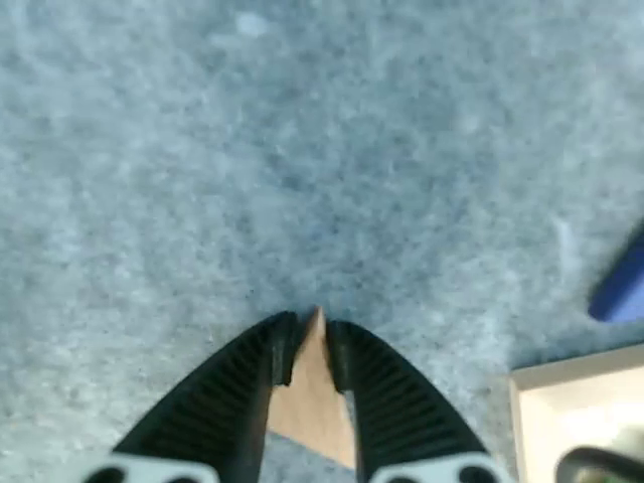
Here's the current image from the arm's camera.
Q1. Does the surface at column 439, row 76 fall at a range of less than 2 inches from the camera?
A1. no

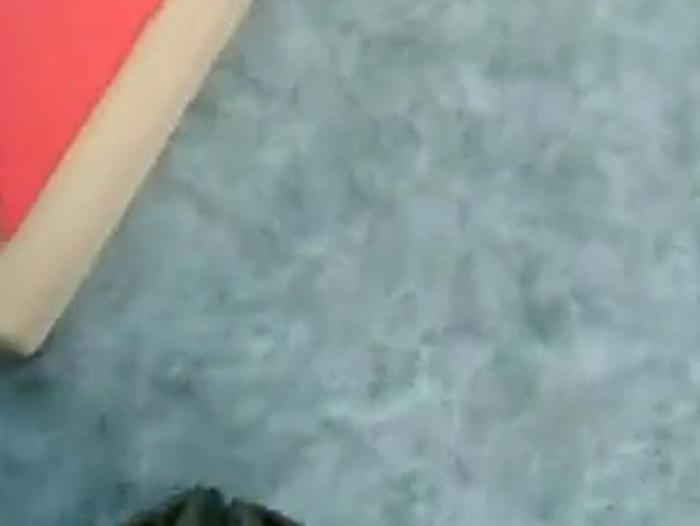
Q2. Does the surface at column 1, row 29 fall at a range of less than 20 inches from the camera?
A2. yes

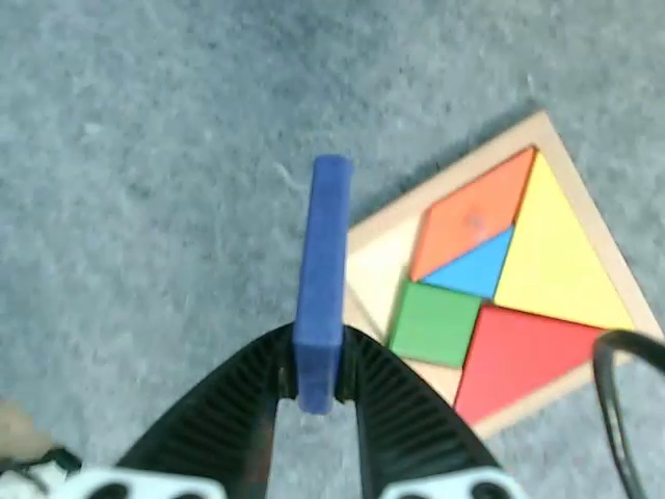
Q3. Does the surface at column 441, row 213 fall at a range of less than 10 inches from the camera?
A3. yes

